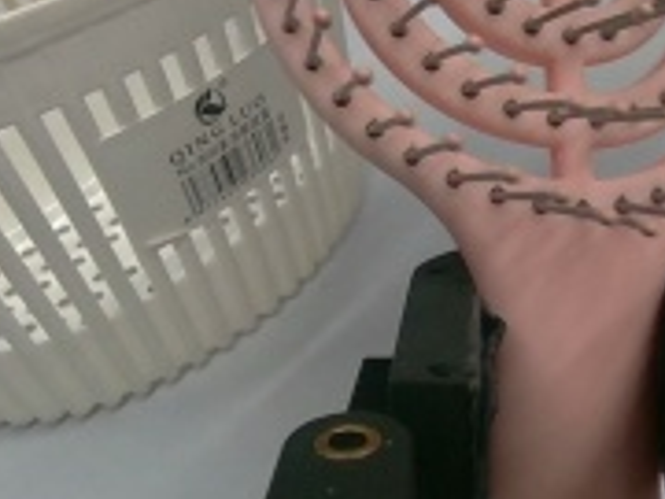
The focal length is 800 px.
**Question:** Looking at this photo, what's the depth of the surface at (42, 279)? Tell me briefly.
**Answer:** I'd estimate 189 millimetres.

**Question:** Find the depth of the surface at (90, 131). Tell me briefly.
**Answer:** 165 millimetres from the camera.

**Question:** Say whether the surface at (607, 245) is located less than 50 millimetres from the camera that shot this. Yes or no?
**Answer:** No.

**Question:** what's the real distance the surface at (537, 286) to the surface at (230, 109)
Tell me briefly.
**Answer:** Somewhere around 112 millimetres.

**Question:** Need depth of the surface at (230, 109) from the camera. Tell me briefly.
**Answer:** It's about 182 millimetres away.

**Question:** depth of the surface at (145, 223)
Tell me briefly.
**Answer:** The depth is 183 millimetres.

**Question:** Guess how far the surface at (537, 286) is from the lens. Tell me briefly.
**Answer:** Around 85 millimetres.

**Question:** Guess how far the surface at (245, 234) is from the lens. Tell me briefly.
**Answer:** Somewhere near 202 millimetres.

